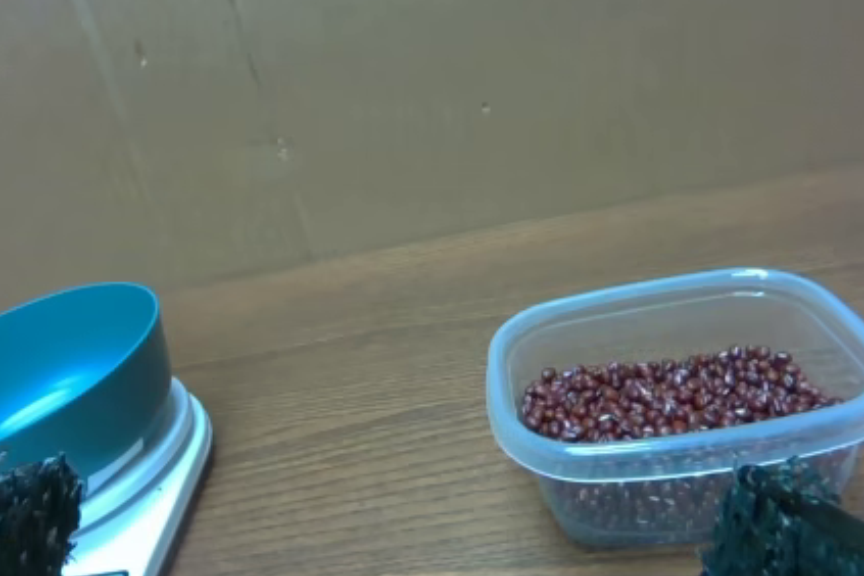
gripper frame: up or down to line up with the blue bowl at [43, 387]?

Down

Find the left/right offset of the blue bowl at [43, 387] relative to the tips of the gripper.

0.238 metres to the left

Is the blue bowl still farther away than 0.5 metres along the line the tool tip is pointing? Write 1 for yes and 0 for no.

0

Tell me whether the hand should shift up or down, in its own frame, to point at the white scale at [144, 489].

Down

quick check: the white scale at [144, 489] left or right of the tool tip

Left

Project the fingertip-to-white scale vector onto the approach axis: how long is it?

Roughly 0.200 metres

